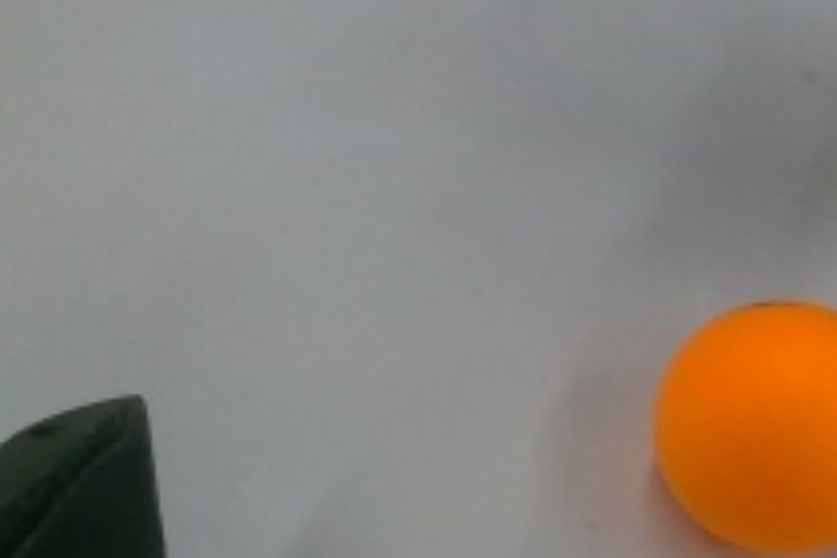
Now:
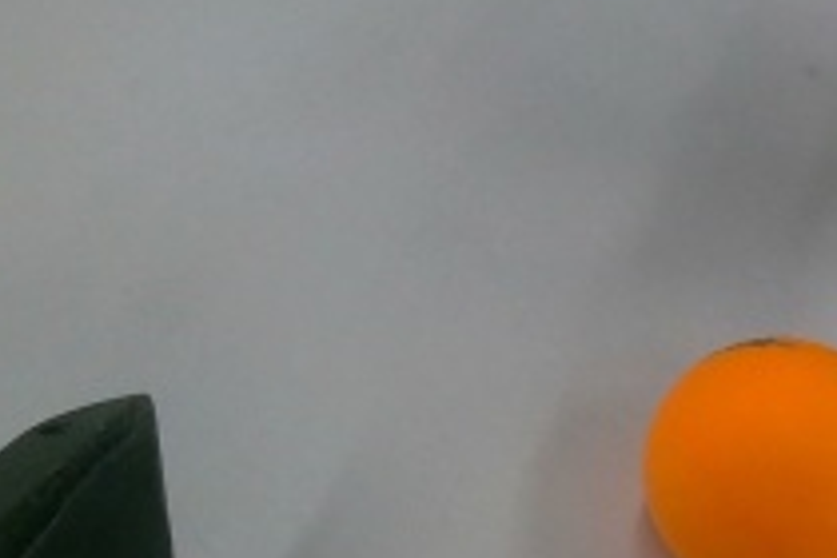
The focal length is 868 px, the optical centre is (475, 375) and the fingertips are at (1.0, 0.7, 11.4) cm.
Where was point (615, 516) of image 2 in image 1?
[625, 476]
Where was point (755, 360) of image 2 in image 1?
[758, 320]
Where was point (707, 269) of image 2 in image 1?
[711, 254]
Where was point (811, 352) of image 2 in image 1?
[811, 312]
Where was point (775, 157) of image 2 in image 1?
[775, 154]
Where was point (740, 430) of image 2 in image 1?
[746, 382]
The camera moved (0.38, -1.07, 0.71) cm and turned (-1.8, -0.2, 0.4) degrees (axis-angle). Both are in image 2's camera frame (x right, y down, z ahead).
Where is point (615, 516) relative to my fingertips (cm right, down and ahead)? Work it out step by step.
Match in image 1: (625, 476)
Lens distortion: small
With the camera's turn undone = (625, 476) rotated by (1.8, 0.2, -0.4) degrees = (628, 447)
Parallax in y = 447 − 516 = -69 px
Pixels from centre = 447 − 375 = 72 px
Depth = (focal length × move down − pixels from centre × move ahead) / parallax = (868 × (-1.07) − 72 × 0.71) / (-69) = (-928.76 − 51.12) / (-69) = -979.88 / (-69) = 14.2 cm
Right of the camera = (x − centre x) × depth / focal length = (615 − 475) × 14.2 / 868 = 2.3 cm
Down from the camera = (y − centre y) × depth / focal length = (516 − 375) × 14.2 / 868 = 2.3 cm
From the fingertips = (right, down, depth) − fingertips = (2.3, 2.3, 14.2) − (1.0, 0.7, 11.4) = (1.3, 1.6, 2.8) cm
Between the fingers? no
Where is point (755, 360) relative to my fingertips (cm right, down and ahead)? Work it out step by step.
Match in image 1: (758, 320)
Lens distortion: small
With the camera's turn undone = (758, 320) rotated by (1.8, 0.2, -0.4) degrees = (762, 290)
Parallax in y = 290 − 360 = -70 px
Pixels from centre = 290 − 375 = -85 px
Depth = (focal length × move down − pixels from centre × move ahead) / parallax = (868 × (-1.07) − (-85) × 0.71) / (-70) = (-928.76 − (-60.35)) / (-70) = -868.41 / (-70) = 12.4 cm
Right of the camera = (x − centre x) × depth / focal length = (755 − 475) × 12.4 / 868 = 4.0 cm
Down from the camera = (y − centre y) × depth / focal length = (360 − 375) × 12.4 / 868 = -0.2 cm
From the fingertips = (right, down, depth) − fingertips = (4.0, -0.2, 12.4) − (1.0, 0.7, 11.4) = (3.0, -0.9, 1.0) cm
Between the fingers? maybe
